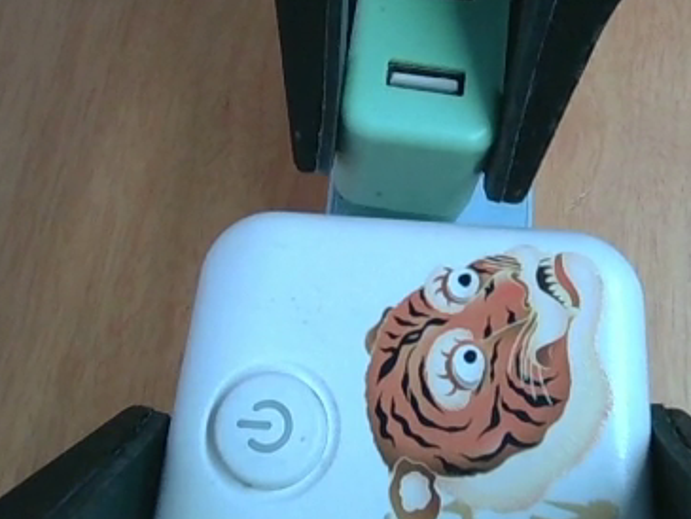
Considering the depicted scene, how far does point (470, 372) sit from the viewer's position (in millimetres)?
87

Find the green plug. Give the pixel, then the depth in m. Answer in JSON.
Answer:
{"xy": [423, 76], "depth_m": 0.116}

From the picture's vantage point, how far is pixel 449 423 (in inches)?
3.36

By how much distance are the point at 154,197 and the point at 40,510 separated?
0.130m

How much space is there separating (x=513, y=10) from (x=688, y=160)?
0.104 m

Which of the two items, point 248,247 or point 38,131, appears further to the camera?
point 38,131

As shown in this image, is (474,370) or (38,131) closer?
(474,370)

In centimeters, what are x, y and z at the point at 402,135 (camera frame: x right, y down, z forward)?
(0.9, -1.9, 11.2)

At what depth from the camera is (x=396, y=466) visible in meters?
0.084

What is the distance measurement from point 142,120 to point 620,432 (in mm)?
153

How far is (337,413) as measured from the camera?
0.087 m

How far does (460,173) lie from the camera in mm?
118

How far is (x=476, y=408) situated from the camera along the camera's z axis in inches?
3.37

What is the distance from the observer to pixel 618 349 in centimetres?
8.7

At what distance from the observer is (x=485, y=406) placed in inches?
3.37

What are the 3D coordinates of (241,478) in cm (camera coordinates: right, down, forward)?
(-1.1, 2.4, 8.5)
